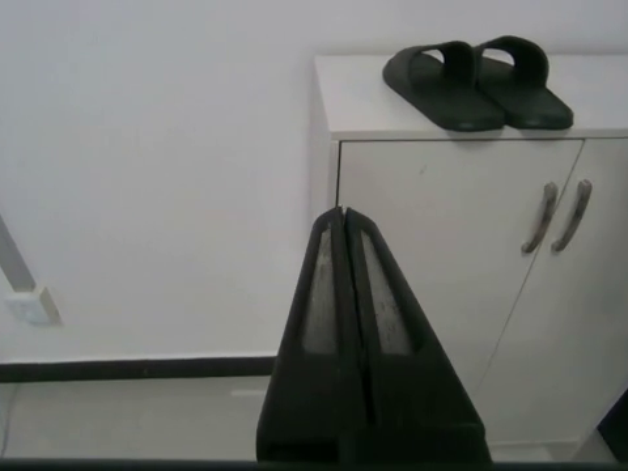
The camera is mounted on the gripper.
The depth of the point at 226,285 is 0.794 meters.
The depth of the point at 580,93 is 0.473 meters.
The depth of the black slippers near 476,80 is 0.439 meters.
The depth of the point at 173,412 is 0.874 meters.
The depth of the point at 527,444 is 0.784 meters.
